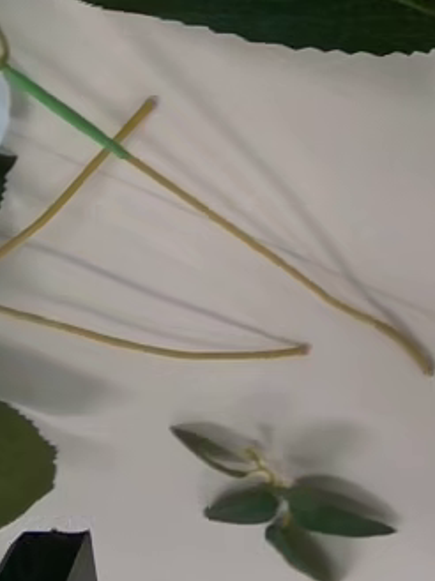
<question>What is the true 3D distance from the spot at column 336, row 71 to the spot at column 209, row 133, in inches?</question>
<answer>approx. 2.1in</answer>
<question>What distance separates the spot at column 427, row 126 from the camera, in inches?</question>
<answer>approx. 8.7in</answer>
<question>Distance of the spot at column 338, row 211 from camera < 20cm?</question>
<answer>no</answer>
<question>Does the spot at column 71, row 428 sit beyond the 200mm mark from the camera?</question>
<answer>yes</answer>
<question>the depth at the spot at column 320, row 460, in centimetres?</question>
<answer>approx. 36.1cm</answer>
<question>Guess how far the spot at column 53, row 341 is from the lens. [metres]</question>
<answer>approx. 0.362m</answer>
